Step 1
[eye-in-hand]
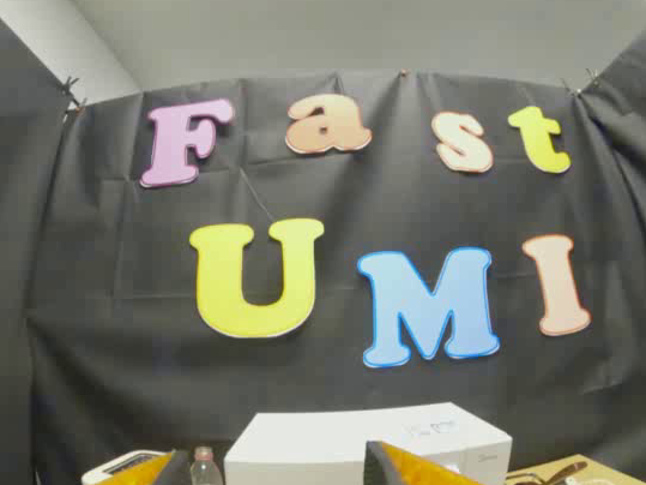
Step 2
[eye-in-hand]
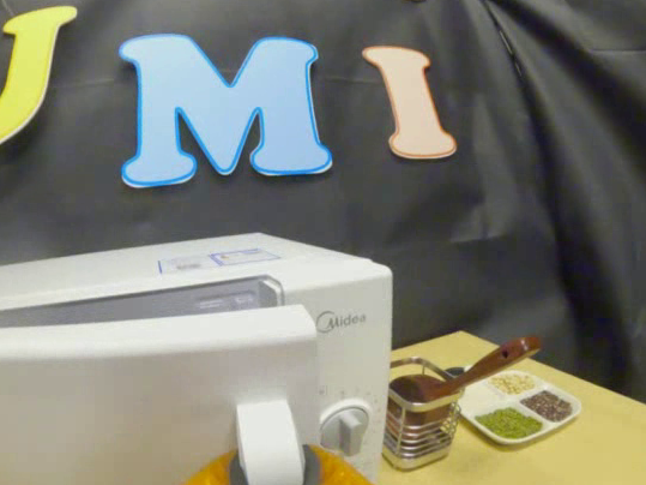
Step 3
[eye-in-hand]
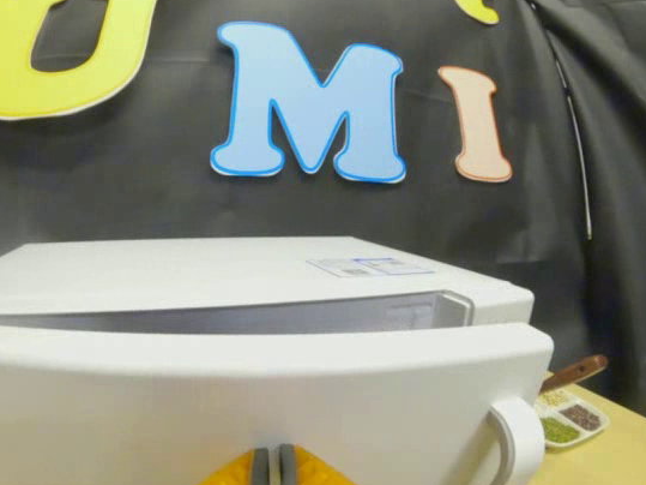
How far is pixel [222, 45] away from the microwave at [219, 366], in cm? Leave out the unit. 60.8
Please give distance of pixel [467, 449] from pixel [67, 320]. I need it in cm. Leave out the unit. 21.2
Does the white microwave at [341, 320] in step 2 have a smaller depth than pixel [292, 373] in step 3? no
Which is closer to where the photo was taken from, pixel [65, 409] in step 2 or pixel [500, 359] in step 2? pixel [65, 409] in step 2
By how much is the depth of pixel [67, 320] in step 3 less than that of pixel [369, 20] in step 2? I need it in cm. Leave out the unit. 61.8
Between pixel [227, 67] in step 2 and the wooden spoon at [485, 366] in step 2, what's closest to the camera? wooden spoon at [485, 366] in step 2
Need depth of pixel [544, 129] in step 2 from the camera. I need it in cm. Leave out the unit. 89.7
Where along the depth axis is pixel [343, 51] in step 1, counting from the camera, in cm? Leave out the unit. 240.6
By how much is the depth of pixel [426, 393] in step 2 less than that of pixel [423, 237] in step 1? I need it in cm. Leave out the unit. 67.3
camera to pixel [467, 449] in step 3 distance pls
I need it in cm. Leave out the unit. 15.3
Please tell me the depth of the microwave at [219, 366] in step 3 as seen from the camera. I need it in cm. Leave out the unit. 12.2
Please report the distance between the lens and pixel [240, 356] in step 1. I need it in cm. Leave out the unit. 87.7
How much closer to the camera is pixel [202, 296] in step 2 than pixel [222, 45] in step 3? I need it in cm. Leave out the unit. 32.6
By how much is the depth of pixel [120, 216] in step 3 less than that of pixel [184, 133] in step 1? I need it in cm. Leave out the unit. 66.6
